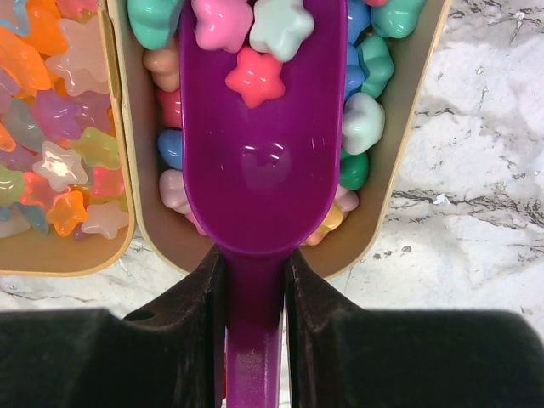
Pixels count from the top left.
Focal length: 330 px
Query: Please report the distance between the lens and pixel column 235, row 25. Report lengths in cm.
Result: ~11.6 centimeters.
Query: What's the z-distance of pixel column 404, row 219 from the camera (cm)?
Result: ~19.6 centimeters.
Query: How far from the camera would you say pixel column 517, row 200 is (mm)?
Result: ~193 millimeters.
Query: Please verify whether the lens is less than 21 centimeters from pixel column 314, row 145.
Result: Yep.
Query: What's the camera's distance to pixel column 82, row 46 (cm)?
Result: ~11.5 centimeters.
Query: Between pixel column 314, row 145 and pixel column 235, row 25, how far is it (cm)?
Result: ~5.2 centimeters.
